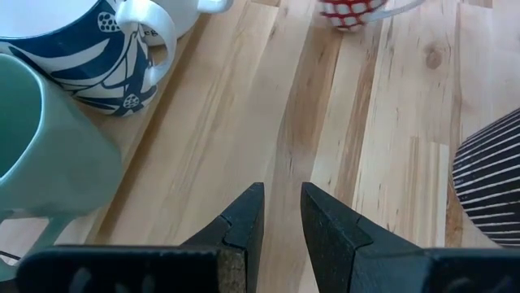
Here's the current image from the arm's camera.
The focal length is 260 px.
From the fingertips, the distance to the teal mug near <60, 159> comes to 127 mm.
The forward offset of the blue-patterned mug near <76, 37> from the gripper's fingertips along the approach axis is 62 mm.
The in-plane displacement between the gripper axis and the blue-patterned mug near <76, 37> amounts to 114 mm left and 64 mm up.
